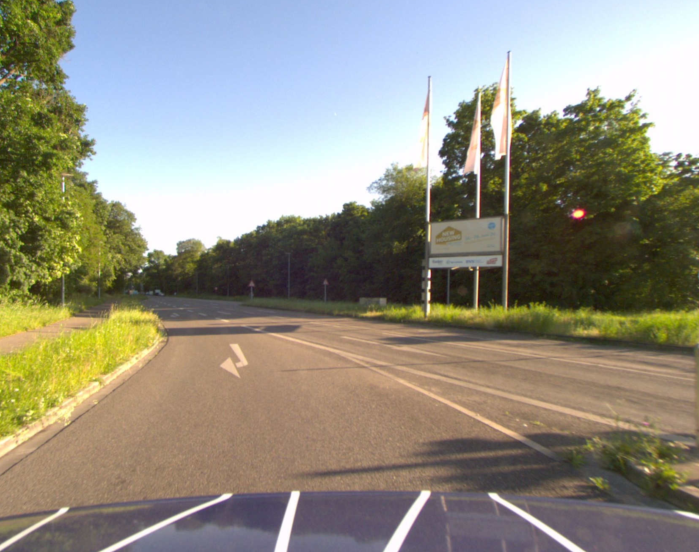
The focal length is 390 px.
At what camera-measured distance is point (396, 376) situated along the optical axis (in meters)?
7.67

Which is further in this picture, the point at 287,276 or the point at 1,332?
the point at 287,276

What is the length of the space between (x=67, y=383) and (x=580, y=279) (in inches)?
1334

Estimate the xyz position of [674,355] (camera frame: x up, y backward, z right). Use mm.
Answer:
(-1935, -10323, 7621)

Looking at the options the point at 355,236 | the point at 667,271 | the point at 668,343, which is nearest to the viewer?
the point at 668,343

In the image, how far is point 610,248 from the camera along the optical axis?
33076 mm

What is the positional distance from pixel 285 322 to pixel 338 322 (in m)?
2.79

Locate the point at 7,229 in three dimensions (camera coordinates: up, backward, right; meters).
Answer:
(1.98, -14.25, -14.19)

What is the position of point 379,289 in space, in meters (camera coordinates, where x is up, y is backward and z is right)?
(-1.75, -47.02, 3.20)

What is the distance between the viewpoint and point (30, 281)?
16.6 m

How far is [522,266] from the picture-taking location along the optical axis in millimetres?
32884

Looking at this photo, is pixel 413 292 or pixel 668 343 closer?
pixel 668 343

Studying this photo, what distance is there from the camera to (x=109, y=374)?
6766 millimetres

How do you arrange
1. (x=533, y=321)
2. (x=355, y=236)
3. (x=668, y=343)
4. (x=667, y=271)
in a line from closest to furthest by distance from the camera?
(x=668, y=343) < (x=533, y=321) < (x=667, y=271) < (x=355, y=236)

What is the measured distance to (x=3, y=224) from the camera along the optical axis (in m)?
14.1

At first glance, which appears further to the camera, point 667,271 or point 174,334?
point 667,271

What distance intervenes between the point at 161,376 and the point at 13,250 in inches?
547

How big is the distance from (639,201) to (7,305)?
38.9m

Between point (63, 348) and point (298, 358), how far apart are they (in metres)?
5.39

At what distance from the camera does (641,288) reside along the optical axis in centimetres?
2999

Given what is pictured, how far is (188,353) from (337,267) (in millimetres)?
44141

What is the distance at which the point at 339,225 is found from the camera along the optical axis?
6822cm

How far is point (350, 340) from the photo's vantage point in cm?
1311
